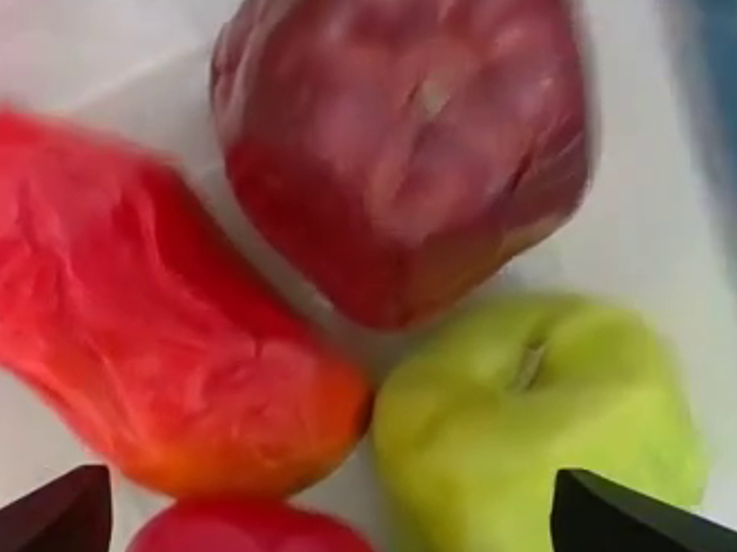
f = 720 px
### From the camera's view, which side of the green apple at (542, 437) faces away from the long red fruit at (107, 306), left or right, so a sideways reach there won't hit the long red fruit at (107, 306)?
right

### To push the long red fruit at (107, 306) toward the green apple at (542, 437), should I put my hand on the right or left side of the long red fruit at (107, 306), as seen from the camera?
left

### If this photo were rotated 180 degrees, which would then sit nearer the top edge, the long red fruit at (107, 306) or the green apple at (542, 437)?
the green apple

